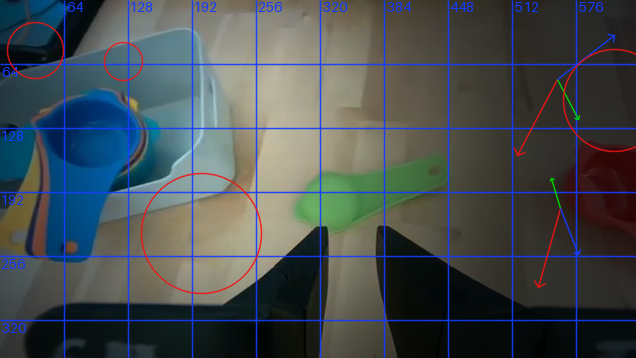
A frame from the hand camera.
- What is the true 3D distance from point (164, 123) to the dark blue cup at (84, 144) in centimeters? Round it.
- Best guess: 9 cm.
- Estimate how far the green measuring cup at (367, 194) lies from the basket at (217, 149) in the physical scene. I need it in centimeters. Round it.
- That's roughly 13 cm.
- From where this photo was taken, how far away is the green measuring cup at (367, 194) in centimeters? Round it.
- Close to 28 cm.
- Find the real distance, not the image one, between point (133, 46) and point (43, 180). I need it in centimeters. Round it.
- approx 14 cm
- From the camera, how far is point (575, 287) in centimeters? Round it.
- Estimated at 23 cm.
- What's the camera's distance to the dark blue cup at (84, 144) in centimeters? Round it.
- Maybe 27 cm.
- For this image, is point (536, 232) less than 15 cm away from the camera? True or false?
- false
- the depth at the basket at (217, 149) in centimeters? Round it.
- The camera is 26 cm from the basket at (217, 149).
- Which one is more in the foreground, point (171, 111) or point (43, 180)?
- The nearer one is point (43, 180).
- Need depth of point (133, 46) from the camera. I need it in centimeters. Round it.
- Its depth is about 29 cm.
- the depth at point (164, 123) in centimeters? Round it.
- The depth is 35 cm.
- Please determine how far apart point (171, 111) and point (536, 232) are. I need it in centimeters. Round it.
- Straight line: 37 cm.
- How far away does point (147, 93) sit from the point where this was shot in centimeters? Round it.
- Roughly 35 cm.
